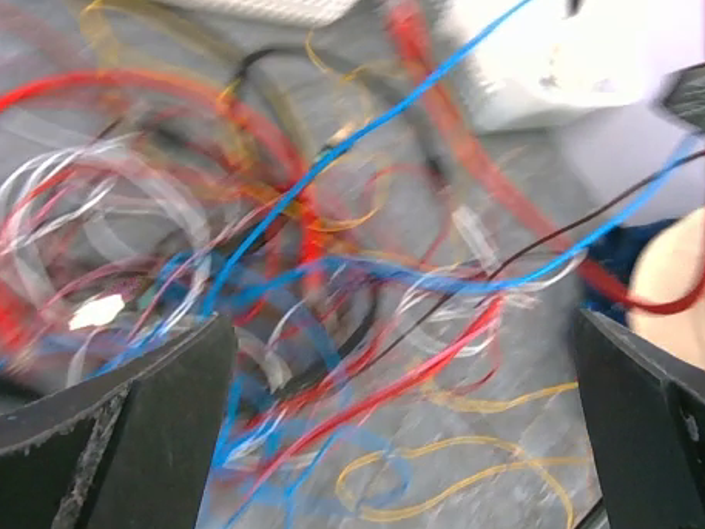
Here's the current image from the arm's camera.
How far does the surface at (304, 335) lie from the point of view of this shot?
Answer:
399 mm.
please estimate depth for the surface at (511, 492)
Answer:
434 mm.
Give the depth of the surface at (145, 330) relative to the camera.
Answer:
337 mm.
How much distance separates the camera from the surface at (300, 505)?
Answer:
349 mm.
